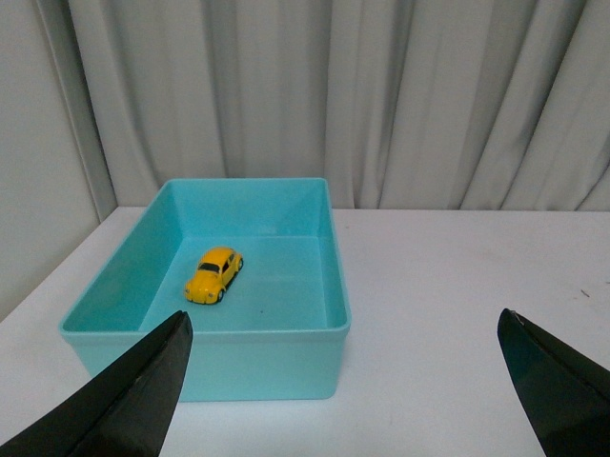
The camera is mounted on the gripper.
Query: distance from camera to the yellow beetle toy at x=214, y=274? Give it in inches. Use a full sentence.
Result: Measured from the camera, the yellow beetle toy at x=214, y=274 is 18.2 inches away.
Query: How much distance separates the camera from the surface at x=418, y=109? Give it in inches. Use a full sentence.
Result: Seen from the camera, the surface at x=418, y=109 lies at a depth of 21.6 inches.
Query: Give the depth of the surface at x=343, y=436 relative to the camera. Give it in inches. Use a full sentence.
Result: The depth at the surface at x=343, y=436 is 13.0 inches.
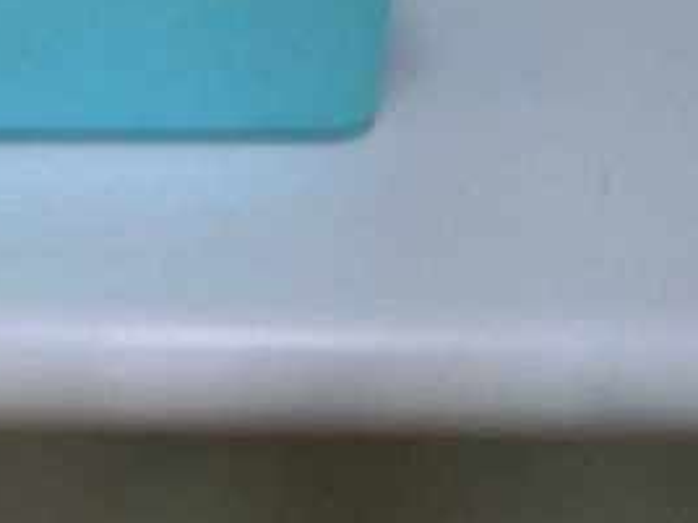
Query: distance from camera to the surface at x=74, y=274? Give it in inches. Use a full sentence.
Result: Measured from the camera, the surface at x=74, y=274 is 9.4 inches away.
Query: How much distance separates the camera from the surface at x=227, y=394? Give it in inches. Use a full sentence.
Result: Seen from the camera, the surface at x=227, y=394 lies at a depth of 8.7 inches.
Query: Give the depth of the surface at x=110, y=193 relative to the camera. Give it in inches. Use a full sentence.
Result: The depth at the surface at x=110, y=193 is 10.4 inches.
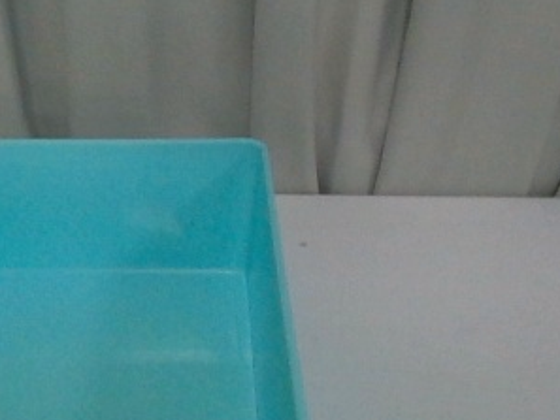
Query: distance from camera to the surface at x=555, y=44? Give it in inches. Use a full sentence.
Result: Measured from the camera, the surface at x=555, y=44 is 21.7 inches away.
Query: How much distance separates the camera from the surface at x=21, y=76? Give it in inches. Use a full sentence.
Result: Seen from the camera, the surface at x=21, y=76 lies at a depth of 21.1 inches.
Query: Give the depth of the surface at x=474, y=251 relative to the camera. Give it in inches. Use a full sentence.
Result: The depth at the surface at x=474, y=251 is 22.7 inches.
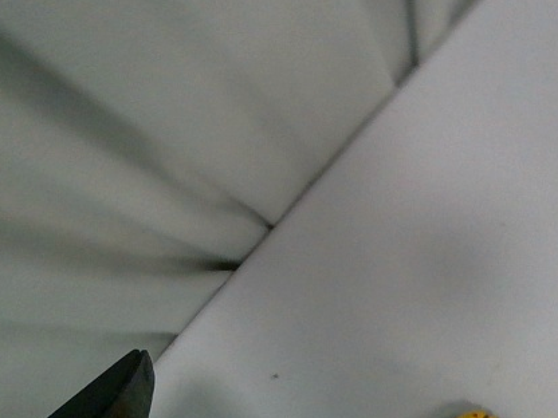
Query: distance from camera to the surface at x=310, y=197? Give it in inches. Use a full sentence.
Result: Measured from the camera, the surface at x=310, y=197 is 14.2 inches away.
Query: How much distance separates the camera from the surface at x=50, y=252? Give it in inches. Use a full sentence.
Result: Seen from the camera, the surface at x=50, y=252 lies at a depth of 9.2 inches.
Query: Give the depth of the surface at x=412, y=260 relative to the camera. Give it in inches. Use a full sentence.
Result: The depth at the surface at x=412, y=260 is 12.5 inches.
